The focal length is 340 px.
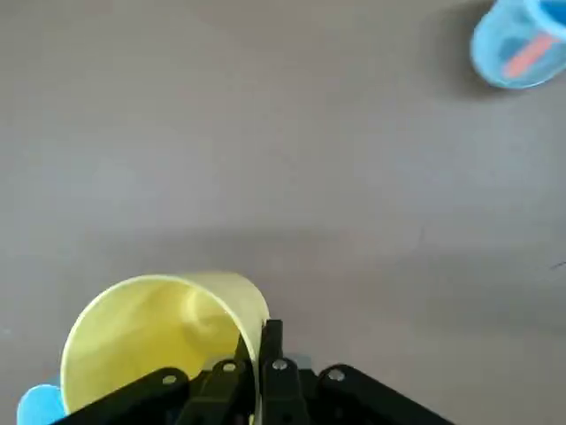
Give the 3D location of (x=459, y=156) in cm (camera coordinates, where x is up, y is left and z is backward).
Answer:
(5.4, -16.5, -32.0)

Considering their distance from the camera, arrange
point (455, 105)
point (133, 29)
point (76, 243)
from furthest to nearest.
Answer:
point (76, 243), point (133, 29), point (455, 105)

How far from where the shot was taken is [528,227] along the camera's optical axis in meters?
0.312

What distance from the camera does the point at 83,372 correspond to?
5.60 inches

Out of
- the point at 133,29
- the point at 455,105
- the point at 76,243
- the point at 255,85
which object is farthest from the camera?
the point at 76,243

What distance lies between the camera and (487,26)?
272 mm

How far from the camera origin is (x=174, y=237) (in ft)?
1.242

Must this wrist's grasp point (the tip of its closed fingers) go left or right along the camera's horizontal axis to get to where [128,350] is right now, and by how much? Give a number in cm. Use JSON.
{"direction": "left", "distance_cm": 6.6}

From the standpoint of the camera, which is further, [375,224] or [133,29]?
[133,29]

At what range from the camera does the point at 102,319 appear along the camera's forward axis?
14.8cm

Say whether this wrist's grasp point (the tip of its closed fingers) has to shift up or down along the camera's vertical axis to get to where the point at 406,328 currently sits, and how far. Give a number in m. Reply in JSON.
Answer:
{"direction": "down", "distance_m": 0.059}

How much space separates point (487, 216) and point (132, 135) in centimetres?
37.8

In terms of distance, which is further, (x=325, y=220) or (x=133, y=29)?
(x=133, y=29)

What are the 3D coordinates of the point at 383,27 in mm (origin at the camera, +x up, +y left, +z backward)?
(180, -96, -328)

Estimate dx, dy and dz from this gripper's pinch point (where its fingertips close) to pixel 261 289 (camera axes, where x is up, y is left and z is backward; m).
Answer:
(-0.025, 0.016, -0.207)

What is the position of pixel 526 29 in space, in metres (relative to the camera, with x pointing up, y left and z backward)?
(0.126, -0.166, -0.233)

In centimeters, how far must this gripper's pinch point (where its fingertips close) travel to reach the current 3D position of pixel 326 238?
20.1

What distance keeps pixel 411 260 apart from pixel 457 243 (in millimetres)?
45

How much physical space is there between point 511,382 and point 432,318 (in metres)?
0.092

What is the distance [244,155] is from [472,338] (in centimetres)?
28.8

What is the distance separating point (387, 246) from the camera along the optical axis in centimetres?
33.6

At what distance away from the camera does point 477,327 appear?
1.063 ft

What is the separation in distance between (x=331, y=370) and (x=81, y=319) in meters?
0.102

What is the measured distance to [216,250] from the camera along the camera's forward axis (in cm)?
37.0

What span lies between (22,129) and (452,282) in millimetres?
513

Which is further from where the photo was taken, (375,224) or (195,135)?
(195,135)

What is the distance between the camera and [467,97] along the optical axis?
316 mm
